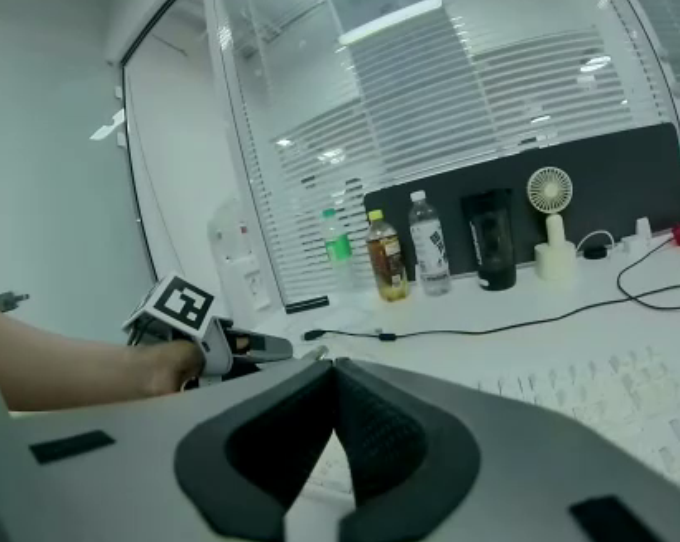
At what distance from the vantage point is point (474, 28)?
42.2 centimetres

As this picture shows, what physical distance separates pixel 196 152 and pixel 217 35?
1441 millimetres

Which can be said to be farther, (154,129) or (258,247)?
(154,129)

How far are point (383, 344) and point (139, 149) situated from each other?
207.2 cm

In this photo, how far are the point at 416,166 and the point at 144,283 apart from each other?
1.467 metres

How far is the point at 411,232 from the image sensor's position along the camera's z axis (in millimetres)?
556

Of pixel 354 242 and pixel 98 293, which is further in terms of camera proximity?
pixel 98 293

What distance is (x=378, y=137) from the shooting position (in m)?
0.602

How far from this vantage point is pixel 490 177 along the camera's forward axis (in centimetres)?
46.0

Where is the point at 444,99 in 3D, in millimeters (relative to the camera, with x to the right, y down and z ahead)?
(265, -418, 513)

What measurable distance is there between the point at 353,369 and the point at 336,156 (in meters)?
0.665

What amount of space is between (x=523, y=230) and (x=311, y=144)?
0.595 metres

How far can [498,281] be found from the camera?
44.4cm

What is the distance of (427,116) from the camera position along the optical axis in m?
0.541

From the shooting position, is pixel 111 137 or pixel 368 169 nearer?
pixel 368 169

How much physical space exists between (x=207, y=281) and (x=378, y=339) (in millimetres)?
1837

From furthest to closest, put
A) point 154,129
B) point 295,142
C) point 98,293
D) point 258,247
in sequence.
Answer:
point 154,129
point 98,293
point 258,247
point 295,142

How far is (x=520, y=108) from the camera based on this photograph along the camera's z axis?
1.468 ft

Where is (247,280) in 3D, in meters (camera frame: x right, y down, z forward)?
(-0.744, 0.083, 1.954)

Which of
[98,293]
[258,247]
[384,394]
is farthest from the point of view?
[98,293]

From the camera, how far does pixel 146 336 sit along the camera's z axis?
0.228 meters

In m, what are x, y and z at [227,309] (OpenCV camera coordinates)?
(-0.968, 0.353, 2.066)

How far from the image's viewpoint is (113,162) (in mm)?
1025
